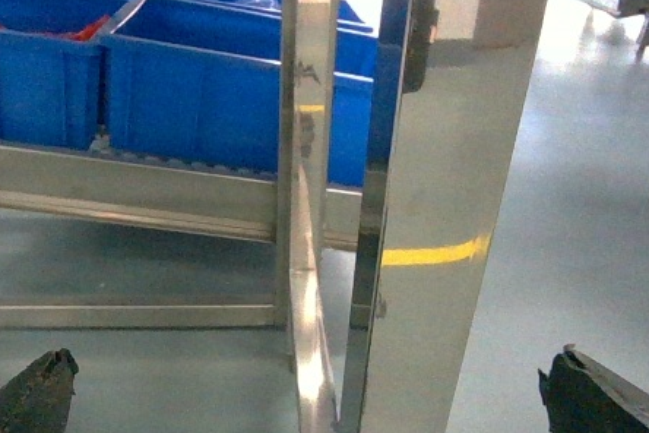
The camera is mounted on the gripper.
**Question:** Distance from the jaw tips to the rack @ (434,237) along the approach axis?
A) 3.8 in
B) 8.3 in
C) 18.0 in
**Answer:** A

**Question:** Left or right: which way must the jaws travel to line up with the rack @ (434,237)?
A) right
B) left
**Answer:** A

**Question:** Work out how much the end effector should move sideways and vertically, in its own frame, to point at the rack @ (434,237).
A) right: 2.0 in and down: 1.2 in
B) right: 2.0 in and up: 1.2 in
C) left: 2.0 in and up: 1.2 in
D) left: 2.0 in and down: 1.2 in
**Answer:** A

